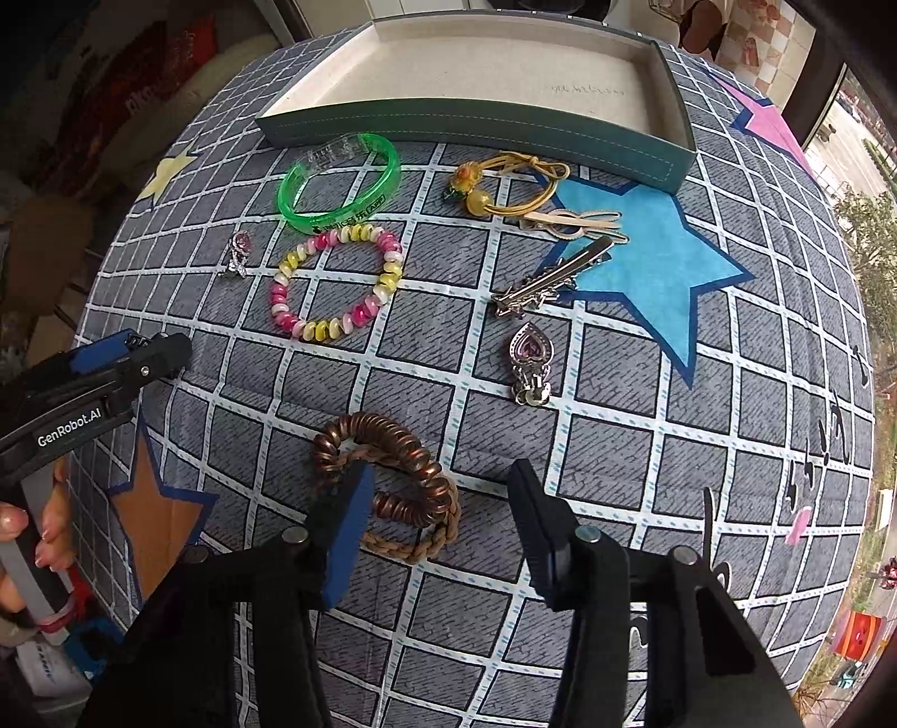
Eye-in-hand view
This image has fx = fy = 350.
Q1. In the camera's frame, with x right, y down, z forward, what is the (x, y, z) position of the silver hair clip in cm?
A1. [4.9, -4.5, 13.8]

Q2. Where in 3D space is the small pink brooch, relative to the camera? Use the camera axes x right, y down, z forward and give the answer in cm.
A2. [-12.2, -7.9, 17.4]

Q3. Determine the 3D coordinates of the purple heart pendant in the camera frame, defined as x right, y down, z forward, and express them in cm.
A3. [3.7, -0.9, 13.5]

